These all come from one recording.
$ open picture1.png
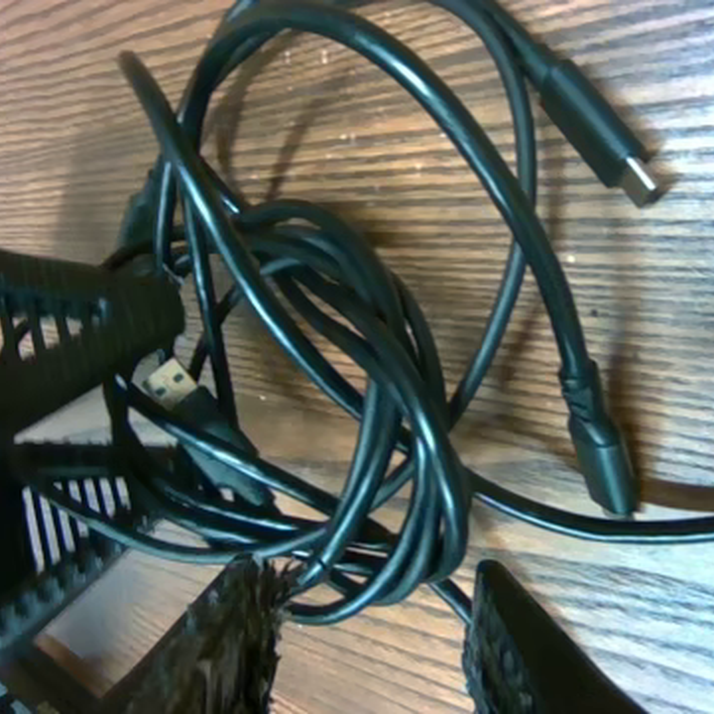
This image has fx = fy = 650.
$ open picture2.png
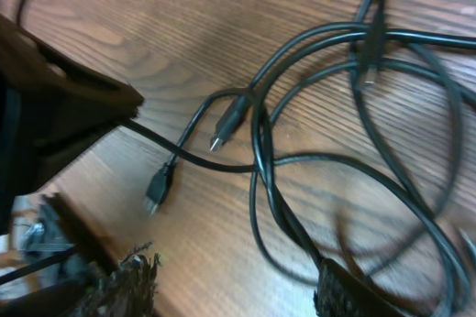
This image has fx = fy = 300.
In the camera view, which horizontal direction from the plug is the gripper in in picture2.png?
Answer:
right
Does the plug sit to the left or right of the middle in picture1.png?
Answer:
right
